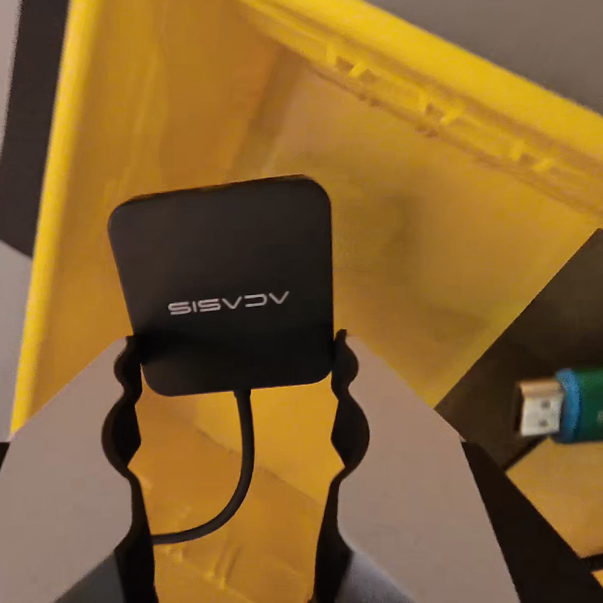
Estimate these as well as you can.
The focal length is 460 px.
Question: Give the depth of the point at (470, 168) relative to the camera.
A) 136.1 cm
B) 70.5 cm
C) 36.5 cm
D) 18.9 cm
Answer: D

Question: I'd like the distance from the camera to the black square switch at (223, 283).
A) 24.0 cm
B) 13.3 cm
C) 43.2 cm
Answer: B

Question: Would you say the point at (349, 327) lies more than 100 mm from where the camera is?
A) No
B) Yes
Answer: B

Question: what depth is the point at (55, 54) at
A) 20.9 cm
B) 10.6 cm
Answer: A

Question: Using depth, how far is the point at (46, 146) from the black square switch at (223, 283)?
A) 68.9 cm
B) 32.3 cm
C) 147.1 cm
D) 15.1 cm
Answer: D

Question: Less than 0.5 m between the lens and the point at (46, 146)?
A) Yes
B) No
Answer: A

